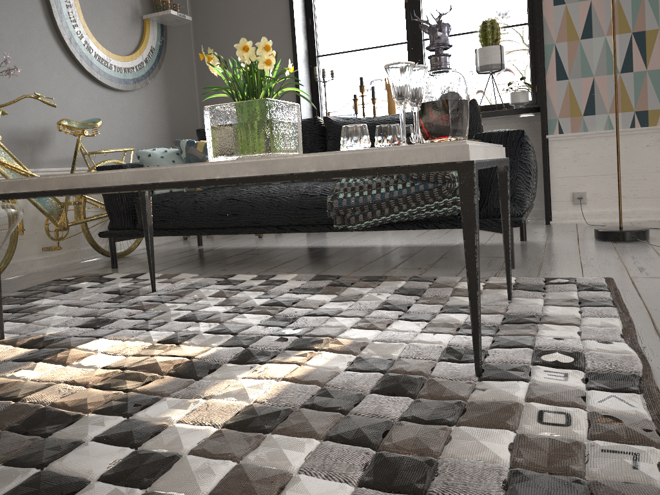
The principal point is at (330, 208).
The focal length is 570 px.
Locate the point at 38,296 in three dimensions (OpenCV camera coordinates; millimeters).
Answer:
(-1223, 371, 2397)

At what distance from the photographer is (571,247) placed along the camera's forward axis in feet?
9.34

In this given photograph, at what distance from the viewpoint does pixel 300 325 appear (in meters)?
1.69

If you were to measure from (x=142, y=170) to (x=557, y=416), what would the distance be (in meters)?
1.10

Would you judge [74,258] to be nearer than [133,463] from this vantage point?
No

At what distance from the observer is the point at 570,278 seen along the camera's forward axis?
204 cm

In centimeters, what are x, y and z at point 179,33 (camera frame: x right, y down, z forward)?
(-123, -143, 467)

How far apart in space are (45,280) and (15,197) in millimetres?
1505

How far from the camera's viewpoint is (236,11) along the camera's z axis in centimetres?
464

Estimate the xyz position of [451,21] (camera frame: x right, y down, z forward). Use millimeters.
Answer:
(7249, -11153, 34023)

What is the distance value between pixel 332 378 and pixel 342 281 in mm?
1043

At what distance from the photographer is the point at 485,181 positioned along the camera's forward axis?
241cm

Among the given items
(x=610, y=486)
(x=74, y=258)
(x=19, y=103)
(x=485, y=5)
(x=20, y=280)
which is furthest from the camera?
(x=485, y=5)

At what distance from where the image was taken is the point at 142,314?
6.45ft

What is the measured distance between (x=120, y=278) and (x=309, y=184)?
102 cm

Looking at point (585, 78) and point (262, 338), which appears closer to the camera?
point (262, 338)

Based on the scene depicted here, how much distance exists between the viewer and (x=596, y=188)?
3735 mm

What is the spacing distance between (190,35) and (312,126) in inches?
81.9

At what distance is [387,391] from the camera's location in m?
1.14

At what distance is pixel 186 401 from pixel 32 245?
260 centimetres

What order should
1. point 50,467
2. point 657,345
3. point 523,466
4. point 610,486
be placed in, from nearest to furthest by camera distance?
point 610,486 < point 523,466 < point 50,467 < point 657,345

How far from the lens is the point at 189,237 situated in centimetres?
463

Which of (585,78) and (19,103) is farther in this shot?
(585,78)
